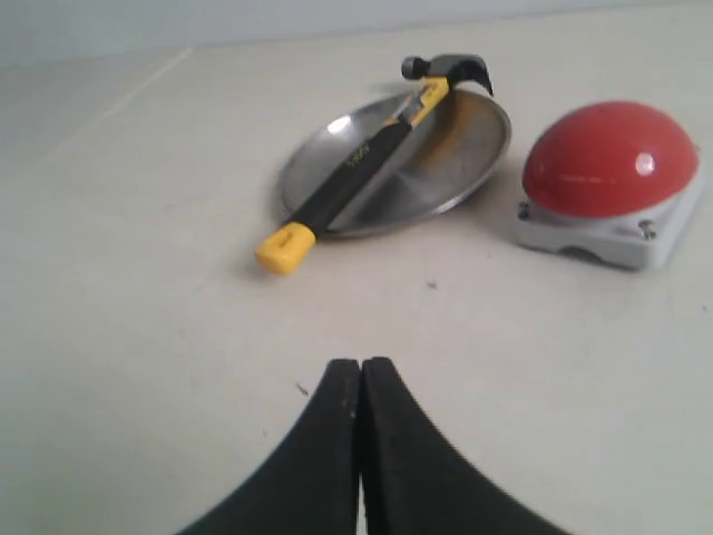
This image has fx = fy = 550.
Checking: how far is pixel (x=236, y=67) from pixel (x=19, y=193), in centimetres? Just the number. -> 33.5
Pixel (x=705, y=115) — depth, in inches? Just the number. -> 15.0
